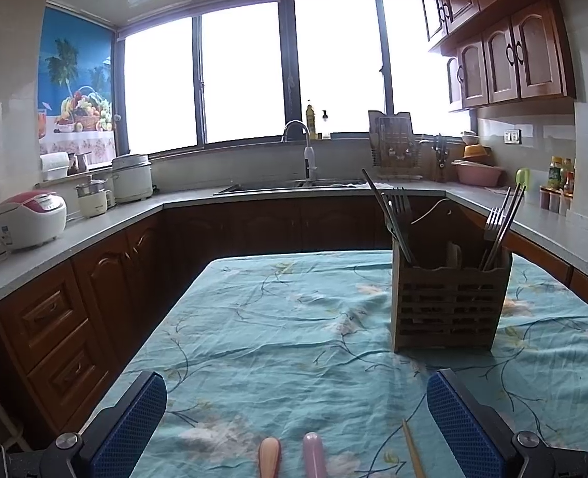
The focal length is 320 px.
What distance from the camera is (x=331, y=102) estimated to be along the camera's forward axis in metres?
1.97

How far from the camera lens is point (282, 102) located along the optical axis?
202.3 cm

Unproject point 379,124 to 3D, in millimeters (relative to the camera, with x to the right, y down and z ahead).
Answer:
(515, -710, 1843)

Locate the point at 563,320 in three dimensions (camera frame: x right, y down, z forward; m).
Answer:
(0.475, 0.122, 0.405)

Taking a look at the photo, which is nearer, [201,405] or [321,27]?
[201,405]

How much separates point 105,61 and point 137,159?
103.0 centimetres

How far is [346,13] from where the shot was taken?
177.3 centimetres

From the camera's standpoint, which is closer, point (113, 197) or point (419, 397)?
point (419, 397)

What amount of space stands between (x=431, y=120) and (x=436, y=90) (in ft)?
0.76

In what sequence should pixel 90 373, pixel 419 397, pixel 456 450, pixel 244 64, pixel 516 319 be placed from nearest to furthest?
pixel 456 450 < pixel 419 397 < pixel 516 319 < pixel 90 373 < pixel 244 64

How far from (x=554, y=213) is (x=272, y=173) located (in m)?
1.64

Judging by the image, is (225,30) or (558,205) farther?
(225,30)

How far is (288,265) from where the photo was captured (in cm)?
71.4

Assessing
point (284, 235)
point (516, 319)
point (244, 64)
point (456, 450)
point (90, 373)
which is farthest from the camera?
point (244, 64)

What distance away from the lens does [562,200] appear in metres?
1.00

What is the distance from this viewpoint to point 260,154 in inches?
81.50

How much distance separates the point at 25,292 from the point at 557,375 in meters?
1.23

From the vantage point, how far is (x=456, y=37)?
1.45 m

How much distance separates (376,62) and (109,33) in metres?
2.06

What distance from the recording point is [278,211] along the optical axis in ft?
5.11

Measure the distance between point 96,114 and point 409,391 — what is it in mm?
2539

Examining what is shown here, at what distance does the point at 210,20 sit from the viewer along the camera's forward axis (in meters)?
1.92

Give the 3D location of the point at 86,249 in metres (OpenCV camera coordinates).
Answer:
(-0.772, 0.016, 1.025)
